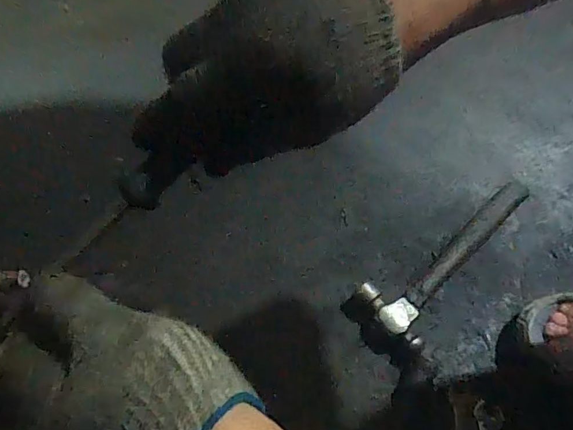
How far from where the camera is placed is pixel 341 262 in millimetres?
645

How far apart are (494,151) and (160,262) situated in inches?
22.18

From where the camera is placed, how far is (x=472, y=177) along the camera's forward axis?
69.9cm

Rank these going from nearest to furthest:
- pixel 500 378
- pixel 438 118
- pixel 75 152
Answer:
1. pixel 500 378
2. pixel 438 118
3. pixel 75 152

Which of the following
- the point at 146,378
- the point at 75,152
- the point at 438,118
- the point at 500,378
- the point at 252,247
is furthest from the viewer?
the point at 75,152

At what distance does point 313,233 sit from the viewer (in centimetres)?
66.6

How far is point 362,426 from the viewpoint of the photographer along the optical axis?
536 millimetres

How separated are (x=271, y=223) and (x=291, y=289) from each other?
0.353 feet

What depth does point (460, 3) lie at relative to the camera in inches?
9.64

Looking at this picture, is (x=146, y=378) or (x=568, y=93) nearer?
(x=146, y=378)

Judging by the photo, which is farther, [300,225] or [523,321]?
[300,225]

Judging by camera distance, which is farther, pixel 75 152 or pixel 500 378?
pixel 75 152

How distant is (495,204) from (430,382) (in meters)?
0.299

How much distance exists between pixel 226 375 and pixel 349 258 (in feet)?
1.480

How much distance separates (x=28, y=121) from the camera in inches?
35.28

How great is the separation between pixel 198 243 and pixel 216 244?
2.6 cm

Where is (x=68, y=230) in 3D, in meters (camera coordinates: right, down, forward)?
(-0.527, 0.037, 1.046)

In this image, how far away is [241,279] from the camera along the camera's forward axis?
2.042 feet

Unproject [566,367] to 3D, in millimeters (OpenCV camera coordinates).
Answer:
(347, 189, 541)

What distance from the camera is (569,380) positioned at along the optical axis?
533mm

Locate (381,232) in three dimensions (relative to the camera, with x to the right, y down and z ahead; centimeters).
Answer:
(14.5, 2.7, 66.5)

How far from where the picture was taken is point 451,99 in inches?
29.47

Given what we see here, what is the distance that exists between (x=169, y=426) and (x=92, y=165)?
0.909 m
